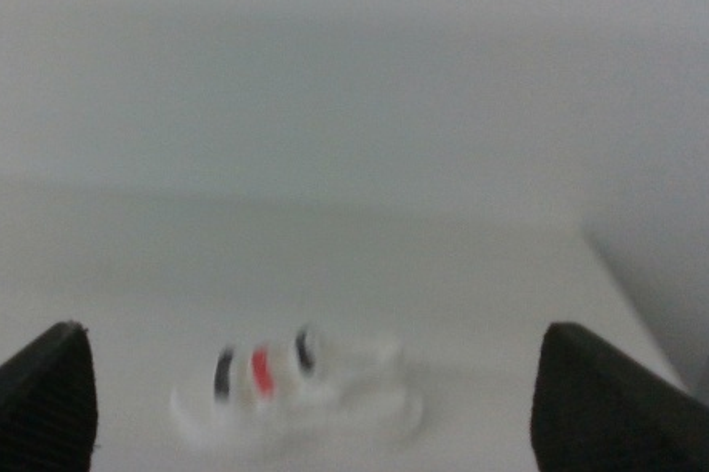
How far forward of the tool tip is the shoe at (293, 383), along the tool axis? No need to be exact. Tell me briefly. Looks like 22 cm.
